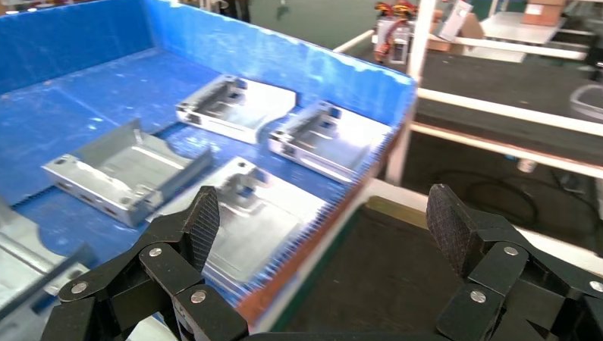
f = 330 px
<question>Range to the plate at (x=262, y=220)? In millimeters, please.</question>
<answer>Somewhere near 307 millimeters.</answer>
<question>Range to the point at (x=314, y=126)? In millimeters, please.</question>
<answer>Somewhere near 426 millimeters.</answer>
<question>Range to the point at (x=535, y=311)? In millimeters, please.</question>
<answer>Somewhere near 97 millimeters.</answer>
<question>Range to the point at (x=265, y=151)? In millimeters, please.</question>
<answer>Somewhere near 384 millimeters.</answer>
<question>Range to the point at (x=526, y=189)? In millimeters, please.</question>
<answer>Somewhere near 1299 millimeters.</answer>
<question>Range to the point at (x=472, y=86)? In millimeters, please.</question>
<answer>Somewhere near 1130 millimeters.</answer>
